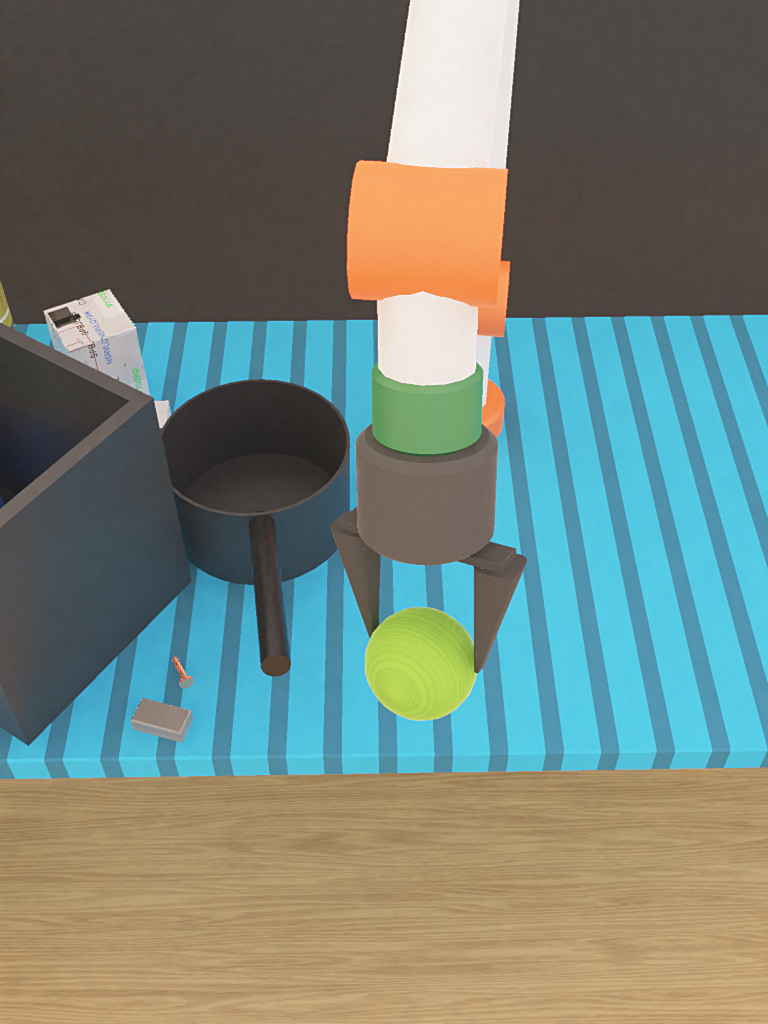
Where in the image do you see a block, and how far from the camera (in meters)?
(162, 720), 0.904 meters

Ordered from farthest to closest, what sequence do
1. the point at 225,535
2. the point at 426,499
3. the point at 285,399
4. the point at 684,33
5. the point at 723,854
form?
1. the point at 723,854
2. the point at 684,33
3. the point at 285,399
4. the point at 225,535
5. the point at 426,499

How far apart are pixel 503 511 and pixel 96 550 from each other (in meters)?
0.388

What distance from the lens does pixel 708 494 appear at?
108.6cm

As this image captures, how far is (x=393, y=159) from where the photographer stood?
56.6cm

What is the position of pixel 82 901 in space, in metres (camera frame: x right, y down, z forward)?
(-0.427, 0.552, 1.618)

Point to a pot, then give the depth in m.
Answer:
(252, 472), 1.102 m

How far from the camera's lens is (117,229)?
1416 millimetres

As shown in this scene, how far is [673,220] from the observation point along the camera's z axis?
4.654 ft

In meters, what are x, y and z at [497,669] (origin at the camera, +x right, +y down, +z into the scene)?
(0.095, 0.131, 0.953)

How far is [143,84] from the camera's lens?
1277 mm

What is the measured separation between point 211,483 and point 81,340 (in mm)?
186

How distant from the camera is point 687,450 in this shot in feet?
3.693

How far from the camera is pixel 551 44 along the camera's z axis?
1249 millimetres

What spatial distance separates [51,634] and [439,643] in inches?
13.89

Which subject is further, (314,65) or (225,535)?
(314,65)

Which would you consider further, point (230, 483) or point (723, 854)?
point (723, 854)

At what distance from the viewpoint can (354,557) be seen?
26.44 inches

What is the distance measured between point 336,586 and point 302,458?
16.0 centimetres
